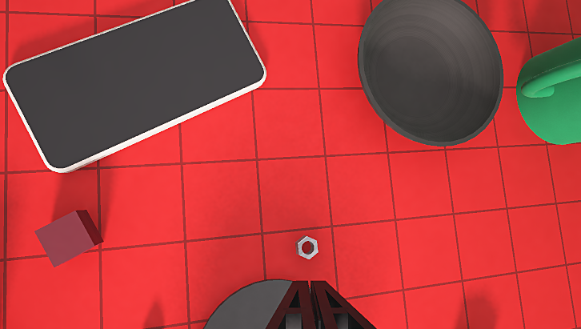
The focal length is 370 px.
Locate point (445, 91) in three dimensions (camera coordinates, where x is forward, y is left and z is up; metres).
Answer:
(0.280, -0.117, 0.055)

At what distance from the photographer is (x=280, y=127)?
24.7 cm

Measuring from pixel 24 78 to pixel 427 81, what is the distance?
10.43 inches

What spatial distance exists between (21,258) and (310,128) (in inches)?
7.40

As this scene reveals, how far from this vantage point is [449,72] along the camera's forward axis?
28.2cm

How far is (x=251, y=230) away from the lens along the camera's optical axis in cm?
23.5

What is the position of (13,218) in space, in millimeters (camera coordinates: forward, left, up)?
(202, 155, -30)

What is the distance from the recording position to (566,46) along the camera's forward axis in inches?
10.78

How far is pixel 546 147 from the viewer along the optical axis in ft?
0.998

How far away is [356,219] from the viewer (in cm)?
25.5

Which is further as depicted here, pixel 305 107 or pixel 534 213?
pixel 534 213

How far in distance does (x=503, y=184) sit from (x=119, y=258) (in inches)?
10.97

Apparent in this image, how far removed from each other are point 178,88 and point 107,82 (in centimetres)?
4.0

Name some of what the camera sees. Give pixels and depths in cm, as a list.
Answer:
- bowl (430, 67): 27.9 cm
- block (69, 237): 18.9 cm
- mug (575, 98): 25.9 cm
- nut (312, 250): 24.0 cm
- phone (133, 81): 21.8 cm

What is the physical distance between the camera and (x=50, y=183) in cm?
20.8

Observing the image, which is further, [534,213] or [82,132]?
[534,213]

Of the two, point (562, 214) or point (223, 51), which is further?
point (562, 214)

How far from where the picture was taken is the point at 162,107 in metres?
0.221
